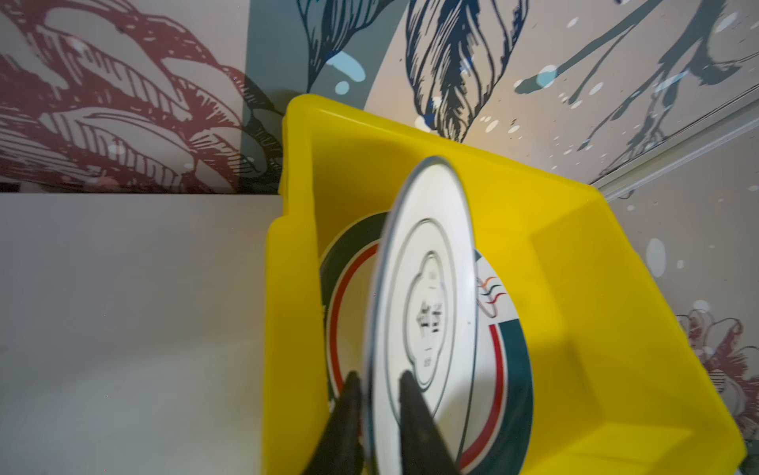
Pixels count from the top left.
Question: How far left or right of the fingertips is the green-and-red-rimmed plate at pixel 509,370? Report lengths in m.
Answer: 0.109m right.

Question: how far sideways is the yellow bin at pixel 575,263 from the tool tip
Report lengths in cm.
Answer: 24.2cm right.

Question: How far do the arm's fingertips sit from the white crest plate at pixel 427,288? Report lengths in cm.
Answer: Approx. 6.5cm.

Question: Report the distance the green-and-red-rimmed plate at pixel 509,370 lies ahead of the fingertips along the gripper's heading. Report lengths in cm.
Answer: Approx. 8.5cm.

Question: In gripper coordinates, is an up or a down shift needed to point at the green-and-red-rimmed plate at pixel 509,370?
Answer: Down.

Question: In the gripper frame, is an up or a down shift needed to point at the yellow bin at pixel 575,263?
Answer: Down.

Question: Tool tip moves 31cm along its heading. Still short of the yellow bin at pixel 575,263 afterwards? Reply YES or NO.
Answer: NO.

